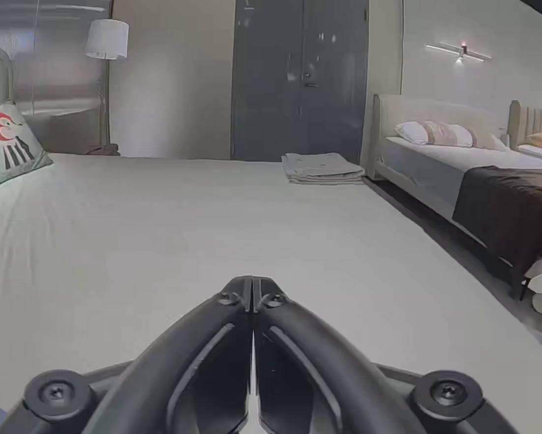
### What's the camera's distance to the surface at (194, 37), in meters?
~2.323 meters.

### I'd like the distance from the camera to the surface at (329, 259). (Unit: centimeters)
~57.8 centimeters.

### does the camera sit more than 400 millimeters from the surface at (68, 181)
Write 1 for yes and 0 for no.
1

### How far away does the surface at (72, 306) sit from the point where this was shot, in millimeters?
~368 millimeters.

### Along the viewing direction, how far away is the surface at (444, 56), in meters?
~2.541 meters.

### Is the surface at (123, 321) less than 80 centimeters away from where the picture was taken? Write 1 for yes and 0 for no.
1

